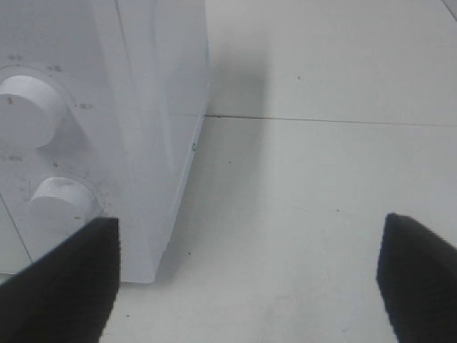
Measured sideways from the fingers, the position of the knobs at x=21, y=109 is 4.5 inches to the left.
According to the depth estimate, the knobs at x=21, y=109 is 9.2 inches from the camera.
